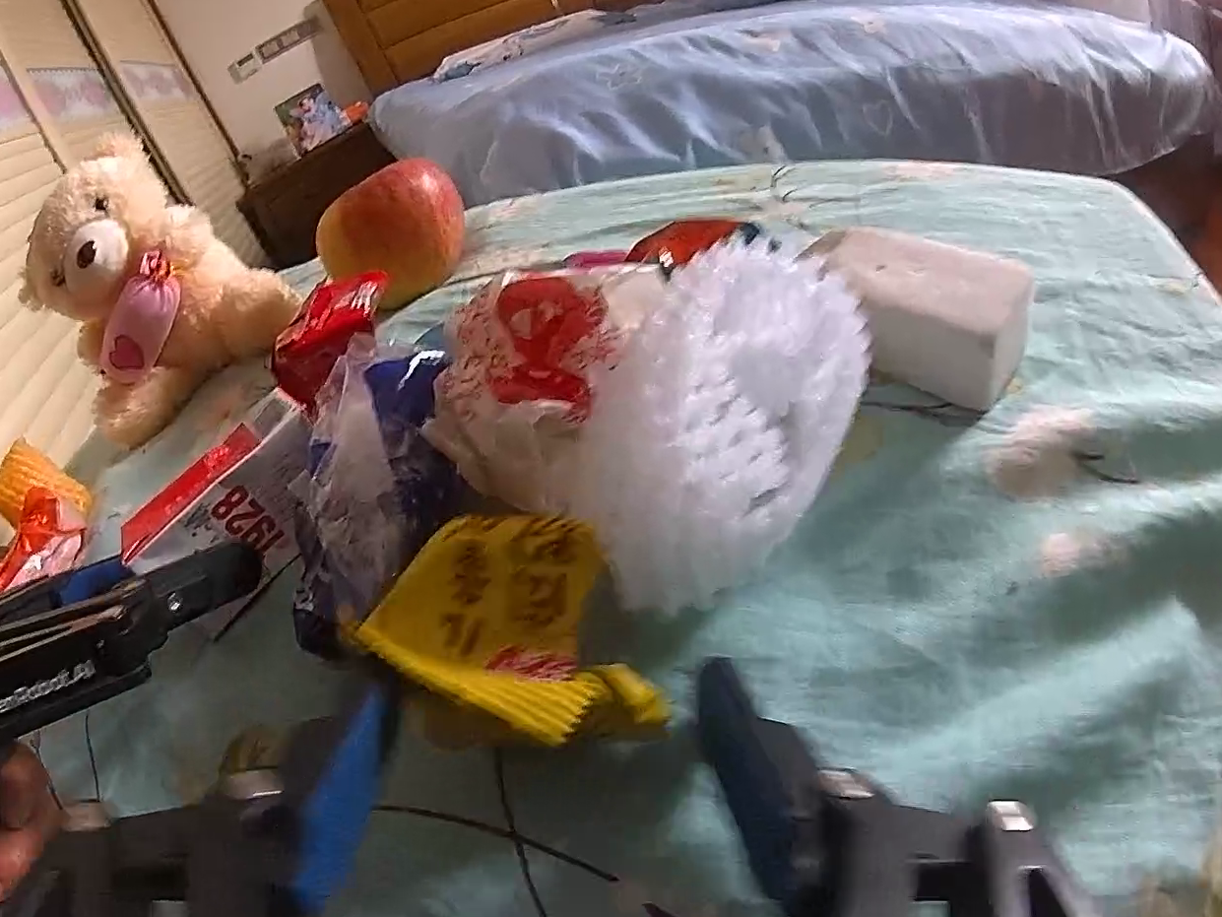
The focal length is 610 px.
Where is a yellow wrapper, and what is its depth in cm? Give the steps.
Pixel: (478, 622)
Edge pixels: (488, 714), (586, 526)
Apparent size = √((586 − 488)² + (714 − 526)²) = 212 px
Real size ≈ 3.8 cm
Distance from the camera = focal length × real size ÷ apparent size = 610 × 3.8 ÷ 212 = 10.9 cm
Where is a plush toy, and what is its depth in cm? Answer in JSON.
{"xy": [165, 305], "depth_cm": 33.1}
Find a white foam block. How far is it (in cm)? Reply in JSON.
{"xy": [948, 310], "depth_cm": 13.6}
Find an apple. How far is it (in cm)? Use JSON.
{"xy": [401, 221], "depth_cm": 29.6}
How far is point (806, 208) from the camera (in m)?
0.255
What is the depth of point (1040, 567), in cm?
10.7
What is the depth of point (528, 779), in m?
0.127
